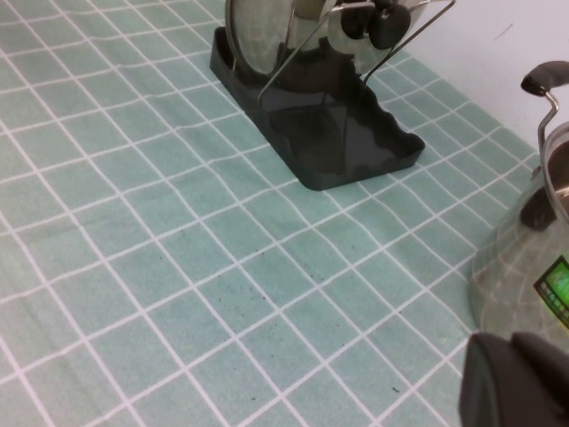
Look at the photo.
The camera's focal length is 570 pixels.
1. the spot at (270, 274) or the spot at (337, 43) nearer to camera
The spot at (270, 274).
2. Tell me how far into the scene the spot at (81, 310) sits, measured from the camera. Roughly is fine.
14 inches.
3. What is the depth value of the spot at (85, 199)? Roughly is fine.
16 inches.
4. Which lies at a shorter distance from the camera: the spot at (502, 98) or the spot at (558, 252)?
The spot at (558, 252).
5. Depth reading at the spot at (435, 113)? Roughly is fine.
25 inches.
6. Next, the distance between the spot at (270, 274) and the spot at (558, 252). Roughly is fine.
7 inches.
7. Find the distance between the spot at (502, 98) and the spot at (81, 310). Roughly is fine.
20 inches.
